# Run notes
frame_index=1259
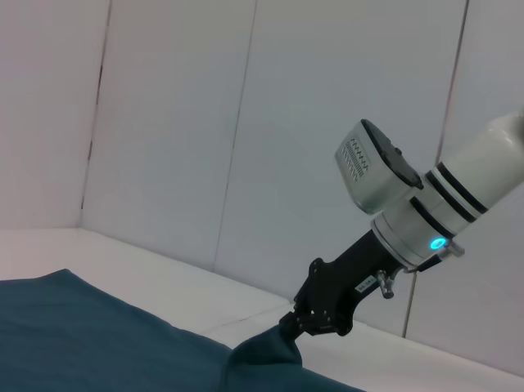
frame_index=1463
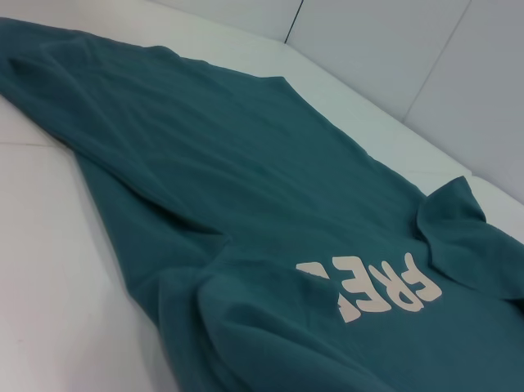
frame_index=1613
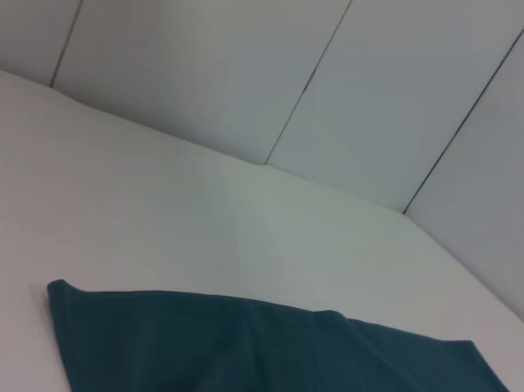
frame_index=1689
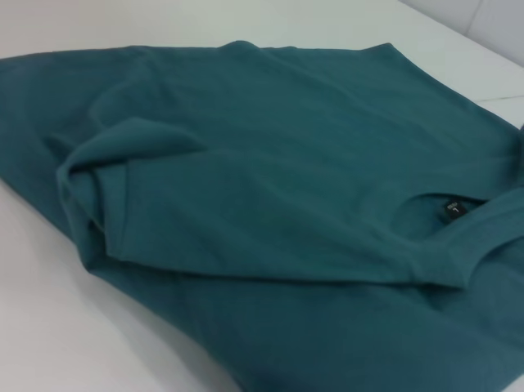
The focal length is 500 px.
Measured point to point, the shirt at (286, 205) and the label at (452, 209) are one hundred thirty-four millimetres apart.
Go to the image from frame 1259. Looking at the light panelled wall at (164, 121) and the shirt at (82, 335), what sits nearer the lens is the shirt.
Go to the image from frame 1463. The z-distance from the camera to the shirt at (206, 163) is four hundred seventy-four millimetres.
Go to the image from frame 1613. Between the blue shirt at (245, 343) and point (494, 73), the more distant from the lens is point (494, 73).
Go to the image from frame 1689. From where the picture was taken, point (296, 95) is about four hundred eighty-two millimetres away.
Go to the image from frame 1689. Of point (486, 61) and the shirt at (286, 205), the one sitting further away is point (486, 61).
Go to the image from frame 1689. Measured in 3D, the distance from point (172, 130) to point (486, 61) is five hundred ninety millimetres.
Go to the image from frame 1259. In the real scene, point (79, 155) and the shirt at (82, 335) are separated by six hundred sixty-two millimetres, point to point.
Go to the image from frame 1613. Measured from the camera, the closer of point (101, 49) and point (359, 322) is point (359, 322).
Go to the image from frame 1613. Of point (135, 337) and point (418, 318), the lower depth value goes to point (135, 337).
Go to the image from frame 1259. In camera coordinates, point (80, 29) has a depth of one thousand eighty-six millimetres.
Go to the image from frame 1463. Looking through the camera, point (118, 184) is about three hundred seventy-six millimetres away.
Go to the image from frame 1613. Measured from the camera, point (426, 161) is one thousand ninety-six millimetres away.
